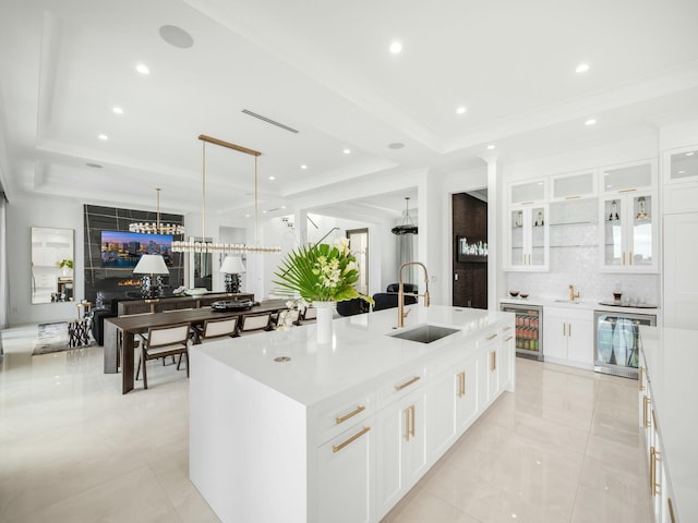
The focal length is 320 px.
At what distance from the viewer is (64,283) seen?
7.66 meters

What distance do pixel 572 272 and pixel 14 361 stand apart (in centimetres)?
790

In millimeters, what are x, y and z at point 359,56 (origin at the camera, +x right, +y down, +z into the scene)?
(85, -1688, 2621)

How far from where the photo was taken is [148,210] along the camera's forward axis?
8828 mm

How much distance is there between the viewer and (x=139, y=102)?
332 cm

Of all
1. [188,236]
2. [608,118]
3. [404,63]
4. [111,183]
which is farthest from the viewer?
[188,236]

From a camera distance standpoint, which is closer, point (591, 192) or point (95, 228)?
point (591, 192)

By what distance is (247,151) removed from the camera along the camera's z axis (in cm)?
479

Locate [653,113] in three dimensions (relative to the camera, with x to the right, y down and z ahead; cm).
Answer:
(308, -149, 323)

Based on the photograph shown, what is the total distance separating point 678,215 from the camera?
334 centimetres

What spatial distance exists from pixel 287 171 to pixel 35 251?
643 centimetres

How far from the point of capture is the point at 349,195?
21.0ft

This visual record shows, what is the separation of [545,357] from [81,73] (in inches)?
236

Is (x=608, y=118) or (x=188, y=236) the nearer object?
(x=608, y=118)

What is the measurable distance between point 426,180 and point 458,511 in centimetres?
438

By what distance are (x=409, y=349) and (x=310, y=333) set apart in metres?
0.75

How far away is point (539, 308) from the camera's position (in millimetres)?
4324

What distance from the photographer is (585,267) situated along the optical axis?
14.4ft

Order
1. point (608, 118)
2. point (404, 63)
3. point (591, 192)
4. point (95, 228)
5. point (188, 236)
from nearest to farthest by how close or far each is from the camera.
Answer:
point (404, 63) < point (608, 118) < point (591, 192) < point (95, 228) < point (188, 236)

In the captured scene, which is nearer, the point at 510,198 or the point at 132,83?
the point at 132,83

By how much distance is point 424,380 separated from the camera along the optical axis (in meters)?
1.84

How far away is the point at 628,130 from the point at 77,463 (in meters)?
6.04

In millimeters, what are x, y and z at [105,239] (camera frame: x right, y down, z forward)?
(-6191, -568, 8109)
